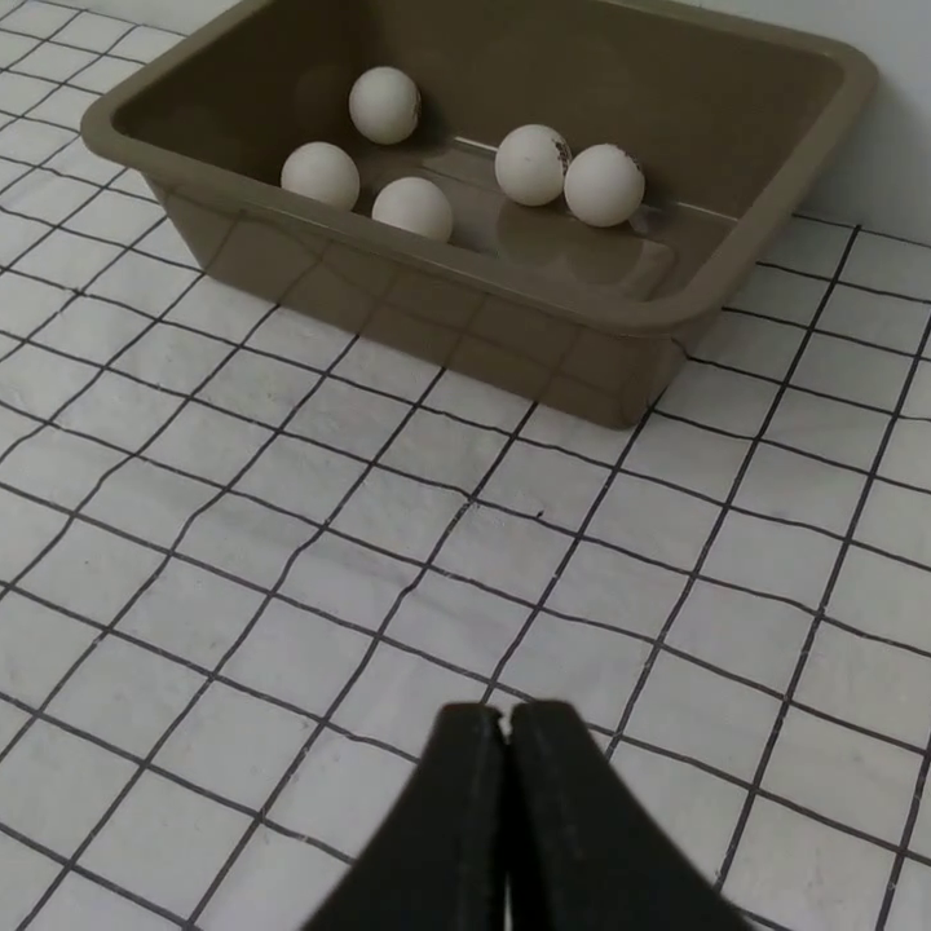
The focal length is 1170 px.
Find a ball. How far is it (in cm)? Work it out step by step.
Location: (382, 92)
Edges: (384, 66), (384, 144)
Size in pixels = 144 - 66 = 78 px
Real size ≈ 4.1 cm
Depth = focal length * real size / size in pixels = 1170 * 4.1 / 78 = 61.5 cm
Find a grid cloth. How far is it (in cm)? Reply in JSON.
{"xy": [88, 547], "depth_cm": 48.6}
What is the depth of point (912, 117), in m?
0.559
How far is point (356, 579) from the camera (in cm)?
46.9
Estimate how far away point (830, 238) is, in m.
0.605
